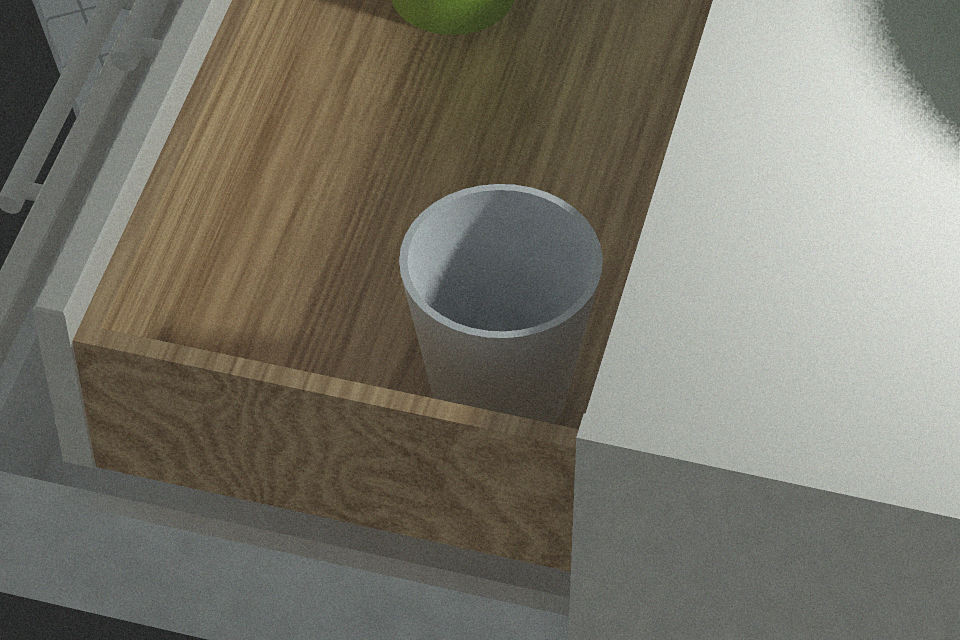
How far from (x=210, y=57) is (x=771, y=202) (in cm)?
23.3

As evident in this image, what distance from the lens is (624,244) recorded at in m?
1.087

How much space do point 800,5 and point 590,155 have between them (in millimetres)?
128

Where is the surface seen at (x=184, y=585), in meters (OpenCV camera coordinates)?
(-0.116, 0.104, 1.069)

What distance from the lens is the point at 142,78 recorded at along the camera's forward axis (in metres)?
1.192

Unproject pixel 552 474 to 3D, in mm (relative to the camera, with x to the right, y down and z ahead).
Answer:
(25, 54, 948)

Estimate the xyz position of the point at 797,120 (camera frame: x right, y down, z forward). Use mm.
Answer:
(115, -72, 991)

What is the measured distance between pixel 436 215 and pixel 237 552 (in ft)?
0.506

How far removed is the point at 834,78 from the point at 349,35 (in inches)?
9.71

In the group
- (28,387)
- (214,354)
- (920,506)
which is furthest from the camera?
(28,387)

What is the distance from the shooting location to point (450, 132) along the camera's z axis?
1126 mm

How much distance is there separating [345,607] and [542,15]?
0.921 feet

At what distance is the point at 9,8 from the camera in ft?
8.735

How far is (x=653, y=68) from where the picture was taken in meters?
1.150

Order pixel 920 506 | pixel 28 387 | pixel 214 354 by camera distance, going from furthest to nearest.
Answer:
pixel 28 387 → pixel 214 354 → pixel 920 506

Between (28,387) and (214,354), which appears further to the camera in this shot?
(28,387)

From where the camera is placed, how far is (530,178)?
1110 millimetres

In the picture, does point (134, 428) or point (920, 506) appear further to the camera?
point (134, 428)

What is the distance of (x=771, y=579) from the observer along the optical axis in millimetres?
930

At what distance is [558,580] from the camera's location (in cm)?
111.0

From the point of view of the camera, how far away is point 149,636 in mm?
2201

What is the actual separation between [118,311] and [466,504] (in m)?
0.143

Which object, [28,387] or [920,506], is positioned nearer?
[920,506]
